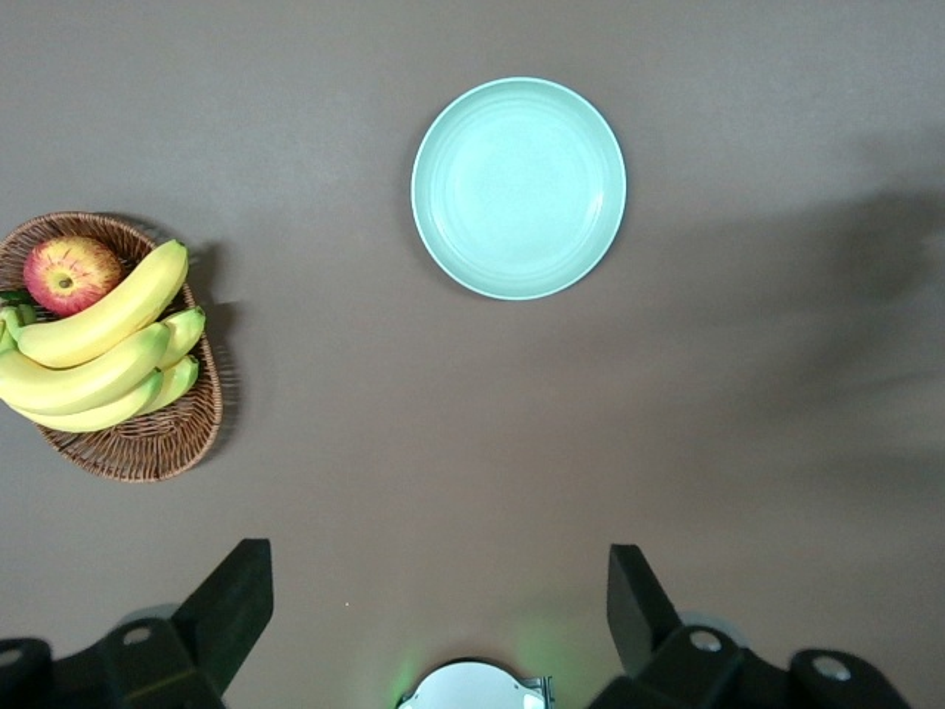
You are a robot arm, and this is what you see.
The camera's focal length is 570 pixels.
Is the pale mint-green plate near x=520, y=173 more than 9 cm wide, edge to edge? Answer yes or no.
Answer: Yes
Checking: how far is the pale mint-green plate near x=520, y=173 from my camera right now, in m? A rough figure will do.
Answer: Around 0.54 m
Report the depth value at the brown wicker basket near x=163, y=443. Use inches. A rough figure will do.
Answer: Around 24 in
